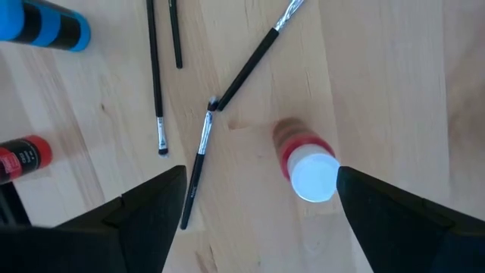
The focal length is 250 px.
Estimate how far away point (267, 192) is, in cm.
23.7
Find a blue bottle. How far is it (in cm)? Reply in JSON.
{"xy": [39, 23], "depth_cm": 16.4}
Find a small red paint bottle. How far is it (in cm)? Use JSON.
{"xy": [26, 152], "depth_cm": 21.6}
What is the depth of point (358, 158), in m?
0.224
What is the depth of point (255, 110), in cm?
22.0
